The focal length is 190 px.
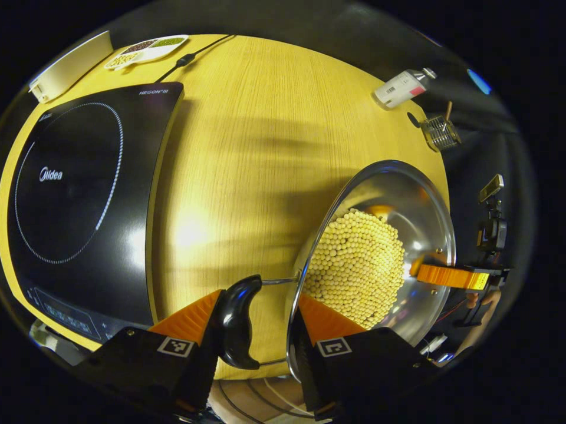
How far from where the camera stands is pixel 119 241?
109 mm

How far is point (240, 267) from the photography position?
193 mm

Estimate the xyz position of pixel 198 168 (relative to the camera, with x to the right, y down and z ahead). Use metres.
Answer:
(-0.088, -0.054, 0.182)

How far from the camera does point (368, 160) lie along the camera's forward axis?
271mm

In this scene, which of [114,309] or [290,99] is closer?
[114,309]

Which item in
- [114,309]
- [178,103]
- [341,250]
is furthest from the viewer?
[341,250]

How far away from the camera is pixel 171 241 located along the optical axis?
16.9 cm

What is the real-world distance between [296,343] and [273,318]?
0.440 ft

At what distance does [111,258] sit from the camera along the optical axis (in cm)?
10.5

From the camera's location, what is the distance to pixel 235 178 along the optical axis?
0.641ft

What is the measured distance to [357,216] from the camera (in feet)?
0.72

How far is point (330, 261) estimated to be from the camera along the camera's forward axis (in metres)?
0.20

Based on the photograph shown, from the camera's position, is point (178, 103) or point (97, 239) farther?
point (178, 103)

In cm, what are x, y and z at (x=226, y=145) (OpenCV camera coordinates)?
(-6.1, -8.6, 19.3)

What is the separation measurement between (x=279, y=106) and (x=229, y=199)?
163 mm

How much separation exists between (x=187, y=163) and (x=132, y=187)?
7.4 centimetres

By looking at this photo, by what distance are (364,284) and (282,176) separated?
7.31 inches

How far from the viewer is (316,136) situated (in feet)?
0.78

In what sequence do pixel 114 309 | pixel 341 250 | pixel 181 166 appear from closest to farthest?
pixel 114 309 < pixel 181 166 < pixel 341 250

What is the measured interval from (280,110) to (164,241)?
0.766 ft

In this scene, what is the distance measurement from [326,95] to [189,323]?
1.188 feet

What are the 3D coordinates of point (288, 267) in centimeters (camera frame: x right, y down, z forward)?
(0.8, 7.4, 21.3)

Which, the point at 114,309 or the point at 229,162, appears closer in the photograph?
the point at 114,309
